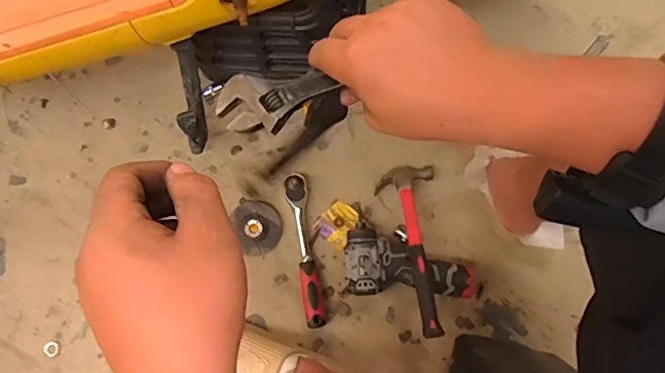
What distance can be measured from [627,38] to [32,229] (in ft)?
3.91

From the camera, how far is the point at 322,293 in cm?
82.7

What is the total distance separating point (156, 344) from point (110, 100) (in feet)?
2.56

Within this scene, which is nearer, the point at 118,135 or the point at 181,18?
the point at 181,18

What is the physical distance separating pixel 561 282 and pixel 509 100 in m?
0.68

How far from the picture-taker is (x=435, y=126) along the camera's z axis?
30.9 centimetres

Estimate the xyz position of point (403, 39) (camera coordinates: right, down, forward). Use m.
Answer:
(0.044, -0.092, 0.307)

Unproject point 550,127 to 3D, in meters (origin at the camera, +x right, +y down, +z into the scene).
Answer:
(0.126, -0.034, 0.285)

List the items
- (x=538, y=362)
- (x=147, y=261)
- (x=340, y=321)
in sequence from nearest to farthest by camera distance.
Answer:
(x=147, y=261) < (x=538, y=362) < (x=340, y=321)

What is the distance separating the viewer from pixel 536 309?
852 mm

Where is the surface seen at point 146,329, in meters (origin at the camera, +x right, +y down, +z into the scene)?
(-0.084, 0.064, 0.222)

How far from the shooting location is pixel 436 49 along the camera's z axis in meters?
0.30

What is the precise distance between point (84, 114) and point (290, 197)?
405mm

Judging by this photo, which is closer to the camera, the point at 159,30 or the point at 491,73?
the point at 491,73

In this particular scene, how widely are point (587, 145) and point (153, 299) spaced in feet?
0.81

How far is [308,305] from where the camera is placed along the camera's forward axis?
809 millimetres

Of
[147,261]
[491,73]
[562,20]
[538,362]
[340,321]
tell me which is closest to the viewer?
[147,261]

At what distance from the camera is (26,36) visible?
1.948 feet

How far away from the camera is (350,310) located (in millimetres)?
833

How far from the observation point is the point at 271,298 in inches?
32.42

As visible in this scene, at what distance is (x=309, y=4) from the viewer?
706 millimetres

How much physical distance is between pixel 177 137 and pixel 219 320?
0.71 m
